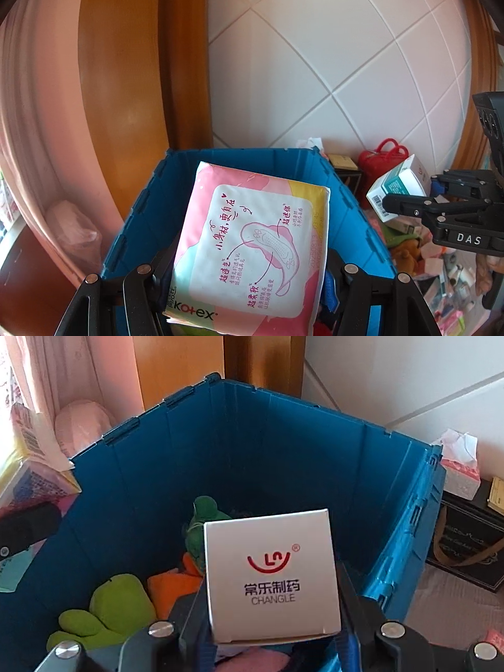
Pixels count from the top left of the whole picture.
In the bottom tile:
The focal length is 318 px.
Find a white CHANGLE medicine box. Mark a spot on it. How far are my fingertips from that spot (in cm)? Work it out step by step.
Where the fingertips would meet: pixel (277, 575), depth: about 12.9 cm
White CHANGLE medicine box: pixel (272, 578), depth: about 8.3 cm
Forward = object depth - fingertip depth = 8.3 - 12.9 = -4.6 cm
Right of the fingertips: about -0.2 cm
Down from the fingertips: about -1.2 cm
Distance = sqrt(forward^2 + right^2 + down^2) = sqrt((-4.6)^2 + (-0.2)^2 + (-1.2)^2) = 4.8 cm
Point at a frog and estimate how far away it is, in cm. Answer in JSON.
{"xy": [195, 539], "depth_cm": 45.2}
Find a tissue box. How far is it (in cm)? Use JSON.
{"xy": [462, 464], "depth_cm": 48.5}
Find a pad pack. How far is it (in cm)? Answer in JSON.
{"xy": [21, 474], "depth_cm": 10.8}
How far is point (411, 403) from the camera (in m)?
0.581
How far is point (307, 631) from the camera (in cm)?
7.8
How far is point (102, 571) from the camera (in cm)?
42.7
